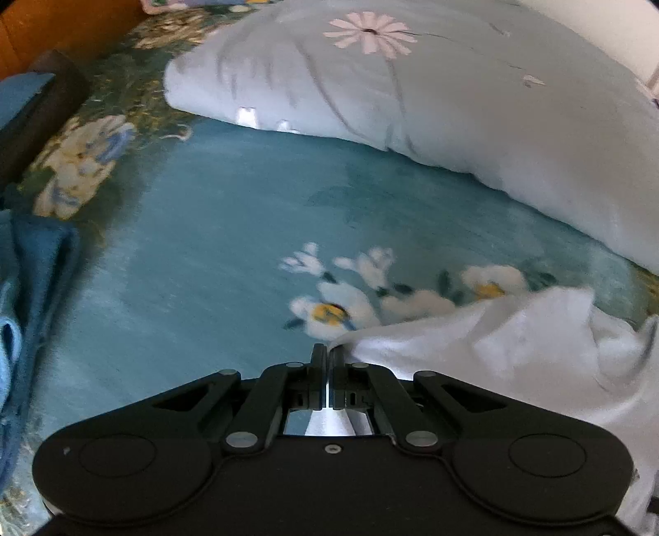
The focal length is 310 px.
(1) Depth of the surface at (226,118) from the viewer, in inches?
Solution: The distance from the camera to the surface at (226,118) is 11.0 in.
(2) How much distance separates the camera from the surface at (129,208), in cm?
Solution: The surface at (129,208) appears at a camera distance of 26.3 cm.
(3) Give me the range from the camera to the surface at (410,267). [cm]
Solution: Relative to the camera, the surface at (410,267) sits at a depth of 24.3 cm.
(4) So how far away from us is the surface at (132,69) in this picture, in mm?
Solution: The distance between the lens and the surface at (132,69) is 385 mm.
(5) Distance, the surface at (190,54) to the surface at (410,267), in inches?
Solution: A string stretched from the surface at (190,54) to the surface at (410,267) would measure 13.6 in.
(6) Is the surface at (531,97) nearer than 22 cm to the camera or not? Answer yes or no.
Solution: No
